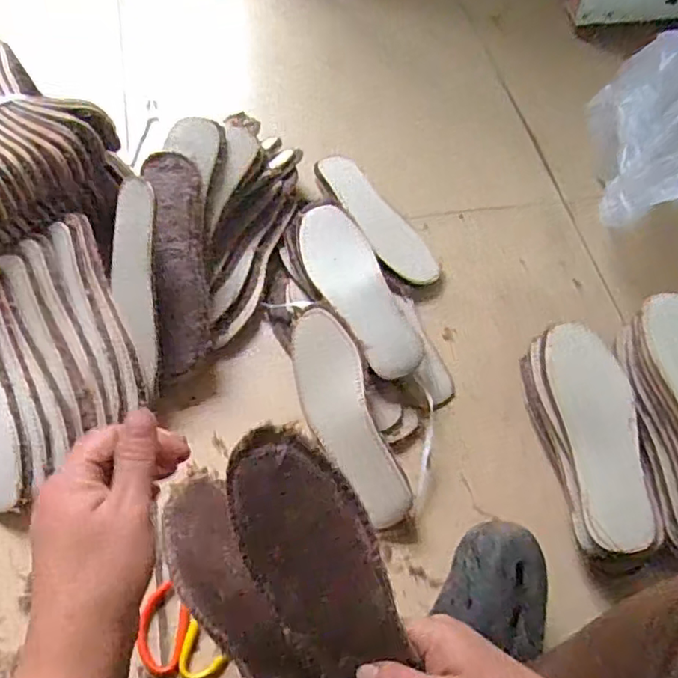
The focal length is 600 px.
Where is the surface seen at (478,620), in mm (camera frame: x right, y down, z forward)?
(116, 234, 498)

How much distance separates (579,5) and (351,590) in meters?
1.083

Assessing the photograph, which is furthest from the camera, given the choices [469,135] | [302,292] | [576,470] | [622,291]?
[469,135]

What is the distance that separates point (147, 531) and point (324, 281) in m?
0.433

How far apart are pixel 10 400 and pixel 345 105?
684 millimetres

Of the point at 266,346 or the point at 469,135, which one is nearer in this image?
the point at 266,346

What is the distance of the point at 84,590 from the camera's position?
277mm

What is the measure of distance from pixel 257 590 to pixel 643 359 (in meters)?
0.471

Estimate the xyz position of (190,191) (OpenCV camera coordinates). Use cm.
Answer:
(-16.1, -16.1, 65.0)

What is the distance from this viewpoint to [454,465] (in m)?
0.663

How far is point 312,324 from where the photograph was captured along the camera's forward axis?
672mm

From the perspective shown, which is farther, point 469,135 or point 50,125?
point 469,135

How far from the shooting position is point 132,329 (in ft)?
2.092

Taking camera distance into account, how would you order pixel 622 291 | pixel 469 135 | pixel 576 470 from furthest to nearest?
pixel 469 135, pixel 622 291, pixel 576 470

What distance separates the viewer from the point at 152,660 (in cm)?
54.9

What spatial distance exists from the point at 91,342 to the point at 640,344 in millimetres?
582

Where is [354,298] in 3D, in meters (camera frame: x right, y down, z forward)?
(0.017, -0.046, 0.679)

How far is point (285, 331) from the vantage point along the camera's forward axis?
72.5cm

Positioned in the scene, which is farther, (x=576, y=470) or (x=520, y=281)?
(x=520, y=281)

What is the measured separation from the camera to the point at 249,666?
0.407 metres

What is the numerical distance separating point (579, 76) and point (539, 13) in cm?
15.3

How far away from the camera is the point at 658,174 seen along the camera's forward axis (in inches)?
24.62

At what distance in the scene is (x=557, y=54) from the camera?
1.071 m
